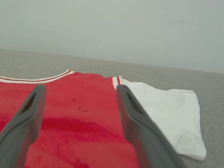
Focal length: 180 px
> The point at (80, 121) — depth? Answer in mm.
215
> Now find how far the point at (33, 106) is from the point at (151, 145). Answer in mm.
57
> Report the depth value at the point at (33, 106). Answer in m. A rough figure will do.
0.08
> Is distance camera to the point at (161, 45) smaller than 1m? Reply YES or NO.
YES
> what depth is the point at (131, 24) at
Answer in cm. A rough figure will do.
53
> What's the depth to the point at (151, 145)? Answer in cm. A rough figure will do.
7
